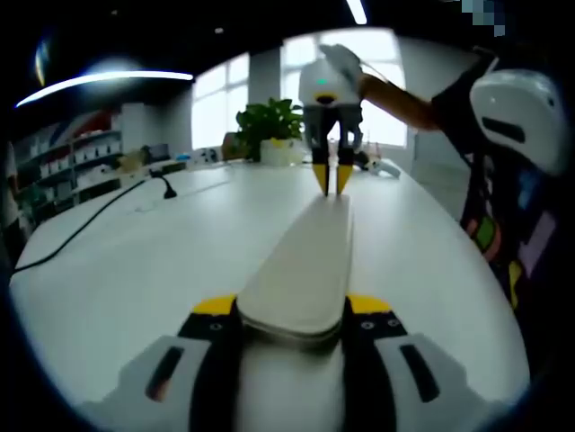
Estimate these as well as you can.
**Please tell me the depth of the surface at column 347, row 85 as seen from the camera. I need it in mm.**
roughly 168 millimetres

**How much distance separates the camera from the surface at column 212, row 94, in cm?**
roughly 317.9 centimetres

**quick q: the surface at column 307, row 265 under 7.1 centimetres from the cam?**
no

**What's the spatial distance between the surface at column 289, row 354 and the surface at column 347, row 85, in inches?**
roughly 9.6 inches

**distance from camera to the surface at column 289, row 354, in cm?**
roughly 8.3 centimetres

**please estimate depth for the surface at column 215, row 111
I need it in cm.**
roughly 327.7 centimetres

